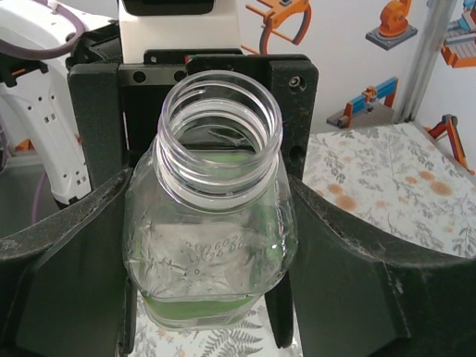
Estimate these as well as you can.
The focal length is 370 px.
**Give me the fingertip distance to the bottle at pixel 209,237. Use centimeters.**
3.6 cm.

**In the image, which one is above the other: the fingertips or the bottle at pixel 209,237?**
The fingertips.

